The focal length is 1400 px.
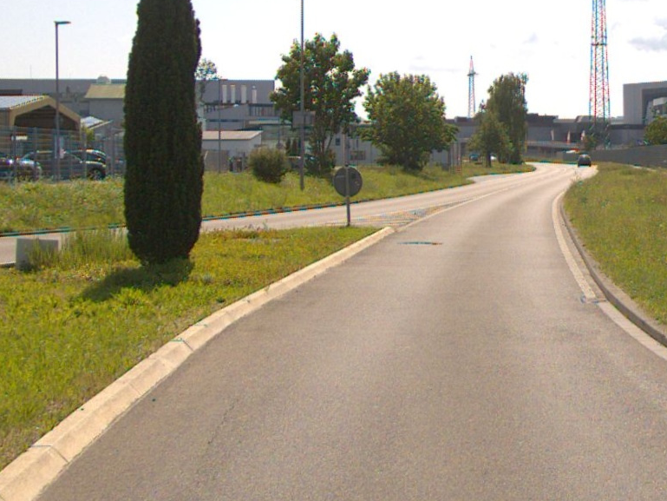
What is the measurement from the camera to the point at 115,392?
9.13 meters

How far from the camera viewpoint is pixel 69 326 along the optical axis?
12.5m

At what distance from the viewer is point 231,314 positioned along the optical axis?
43.8 feet

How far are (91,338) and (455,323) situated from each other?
11.4 ft

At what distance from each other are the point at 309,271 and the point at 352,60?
162 ft

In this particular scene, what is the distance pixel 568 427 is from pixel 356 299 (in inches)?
294

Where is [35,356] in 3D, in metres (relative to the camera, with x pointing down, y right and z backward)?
(0.73, -2.17, -10.82)

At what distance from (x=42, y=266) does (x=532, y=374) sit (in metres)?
9.76

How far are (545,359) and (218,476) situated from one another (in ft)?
14.6

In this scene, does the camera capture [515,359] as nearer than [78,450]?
No

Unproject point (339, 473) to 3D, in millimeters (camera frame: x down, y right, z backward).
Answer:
(1048, 38, -7075)

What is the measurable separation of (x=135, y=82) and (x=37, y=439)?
965 cm

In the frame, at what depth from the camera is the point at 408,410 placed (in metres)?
8.77

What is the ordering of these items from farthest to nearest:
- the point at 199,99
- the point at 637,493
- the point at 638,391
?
1. the point at 199,99
2. the point at 638,391
3. the point at 637,493

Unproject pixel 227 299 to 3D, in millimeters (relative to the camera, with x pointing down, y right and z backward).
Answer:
(480, -1080, -14960)

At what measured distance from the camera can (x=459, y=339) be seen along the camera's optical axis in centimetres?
1214

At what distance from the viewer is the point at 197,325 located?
42.3 feet

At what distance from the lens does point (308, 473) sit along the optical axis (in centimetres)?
721

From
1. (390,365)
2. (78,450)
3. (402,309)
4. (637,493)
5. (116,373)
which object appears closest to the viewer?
(637,493)

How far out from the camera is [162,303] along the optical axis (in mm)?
14363

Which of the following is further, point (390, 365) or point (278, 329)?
point (278, 329)

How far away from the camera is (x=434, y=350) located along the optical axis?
37.7 feet

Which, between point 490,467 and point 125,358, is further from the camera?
point 125,358
